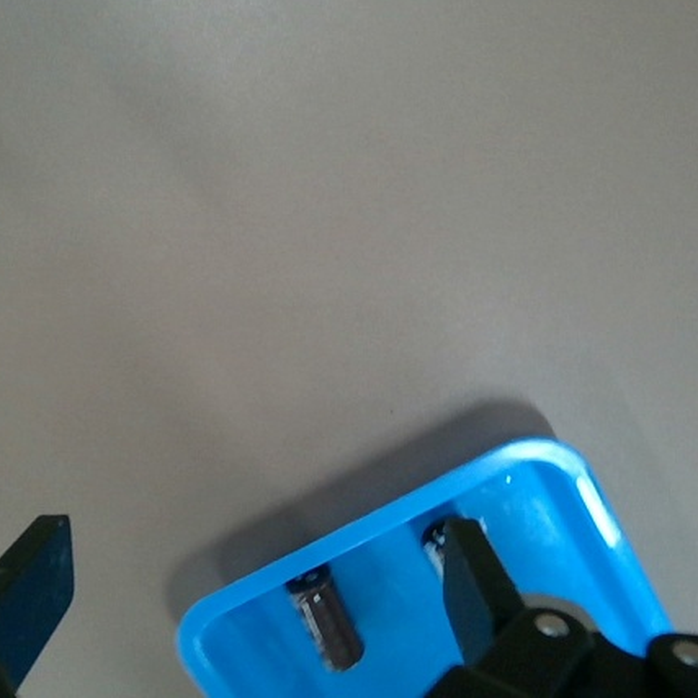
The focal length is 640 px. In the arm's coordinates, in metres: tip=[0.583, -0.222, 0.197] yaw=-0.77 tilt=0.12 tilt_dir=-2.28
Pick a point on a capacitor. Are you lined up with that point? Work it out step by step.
Capacitor: pixel (313, 590)
Going straight down, the gripper lands at: (277, 348)
Gap right in the image ≈ 0.019 m
Gap up in the image ≈ -0.140 m
Image right, in the arm's axes = (cos(yaw), sin(yaw)) = (cos(-0.77), sin(-0.77)) = (0.718, -0.696)
Image up, in the arm's axes = (-sin(yaw), cos(yaw)) = (0.696, 0.718)
Move = gap right · image right + gap up · image up = 0.019 · (0.718, -0.696) + (-0.140) · (0.696, 0.718) = (-0.084, -0.114) m
Goal = tip + move = (0.583, -0.222) + (-0.084, -0.114) = (0.499, -0.336) m
Length of the move = √((-0.084)² + (-0.114)²) = 0.142 m
Lined up (within 0.02 m)? 0.142 ≥ 0.02, so no
